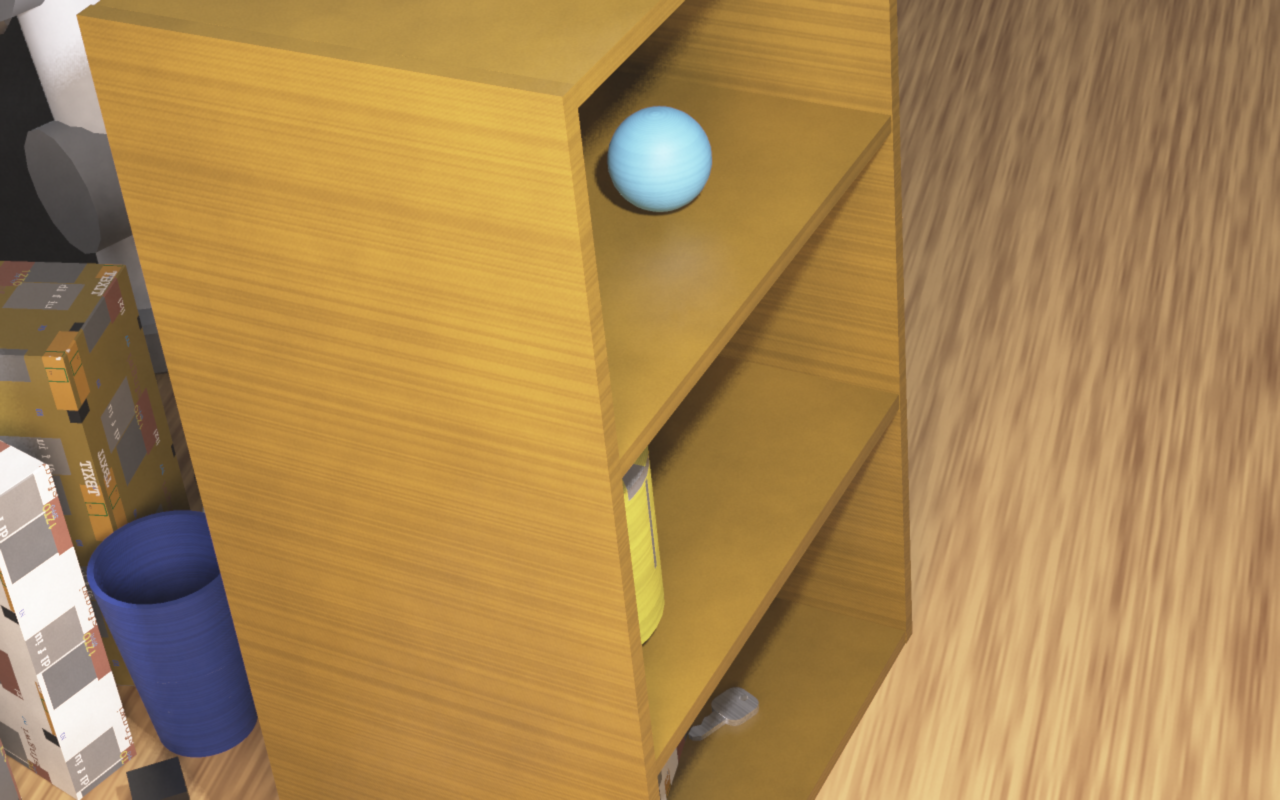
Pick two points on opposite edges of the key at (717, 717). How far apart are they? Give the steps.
True size ≈ 3.6 cm
Edge pixels: (689, 737), (751, 695)
Size in pixels = √((751 − 689)² + (737 − 695)²) = 75 px
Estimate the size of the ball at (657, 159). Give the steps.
True size ≈ 3.9 cm
Edge pixels: (622, 195), (696, 122)
Size in pixels = √((696 − 622)² + (195 − 122)²) = 104 px
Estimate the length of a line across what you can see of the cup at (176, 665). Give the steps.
True size ≈ 11.4 cm
Edge pixels: (139, 519), (200, 756)
Size in pixels = √((200 − 139)² + (756 − 519)²) = 245 px
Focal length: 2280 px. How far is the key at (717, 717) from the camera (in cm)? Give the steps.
Depth = focal length × true size ÷ size in pixels = 2280 × 3.6 ÷ 75 = 109.4 cm
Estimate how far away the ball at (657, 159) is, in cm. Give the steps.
Depth = focal length × true size ÷ size in pixels = 2280 × 3.9 ÷ 104 = 85.5 cm
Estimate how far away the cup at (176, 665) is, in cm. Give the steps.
Depth = focal length × true size ÷ size in pixels = 2280 × 11.4 ÷ 245 = 106.1 cm
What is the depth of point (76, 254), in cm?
237.3
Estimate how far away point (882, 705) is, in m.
1.055
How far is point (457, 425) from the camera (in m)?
0.765
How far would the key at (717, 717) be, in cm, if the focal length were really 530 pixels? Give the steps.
Depth = focal length × true size ÷ size in pixels = 530 × 3.6 ÷ 75 = 25.4 cm
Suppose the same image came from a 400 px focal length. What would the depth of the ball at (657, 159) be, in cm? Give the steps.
Depth = focal length × true size ÷ size in pixels = 400 × 3.9 ÷ 104 = 15.0 cm
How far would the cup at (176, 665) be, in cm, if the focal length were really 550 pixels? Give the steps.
Depth = focal length × true size ÷ size in pixels = 550 × 11.4 ÷ 245 = 25.6 cm
